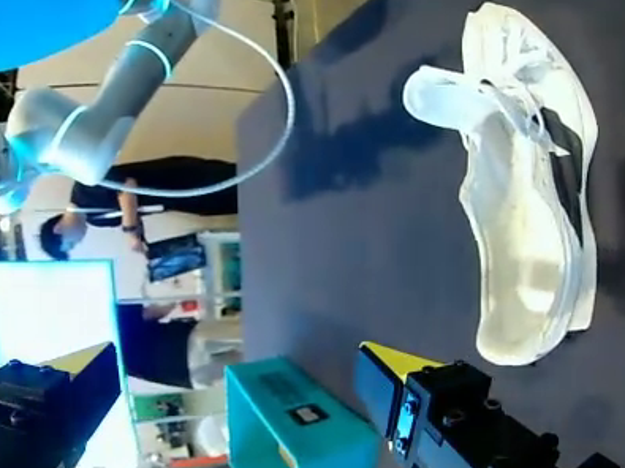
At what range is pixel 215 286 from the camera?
1.775 meters

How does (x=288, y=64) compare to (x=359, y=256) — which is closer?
(x=359, y=256)

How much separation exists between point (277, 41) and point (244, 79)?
453 mm

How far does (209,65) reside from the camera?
6.443 feet

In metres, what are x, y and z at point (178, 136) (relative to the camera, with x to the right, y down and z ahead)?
(-0.838, -0.624, 1.938)

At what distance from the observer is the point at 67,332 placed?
1129 millimetres

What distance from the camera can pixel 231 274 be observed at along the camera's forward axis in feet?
6.008

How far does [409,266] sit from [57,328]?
4.744ft

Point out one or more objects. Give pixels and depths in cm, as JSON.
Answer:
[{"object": "shoe", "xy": [518, 196], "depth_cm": 24.3}]

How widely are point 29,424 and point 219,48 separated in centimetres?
240.3

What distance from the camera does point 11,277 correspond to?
100.8 centimetres

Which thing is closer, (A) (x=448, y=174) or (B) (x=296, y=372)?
(A) (x=448, y=174)

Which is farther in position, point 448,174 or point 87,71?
point 87,71

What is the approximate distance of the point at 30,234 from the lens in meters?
1.593

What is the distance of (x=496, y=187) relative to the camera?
0.721 feet

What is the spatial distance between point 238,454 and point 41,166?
30.69 inches

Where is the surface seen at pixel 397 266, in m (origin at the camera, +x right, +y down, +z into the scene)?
(0.113, 0.042, 0.431)

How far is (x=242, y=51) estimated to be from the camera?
207.6 centimetres
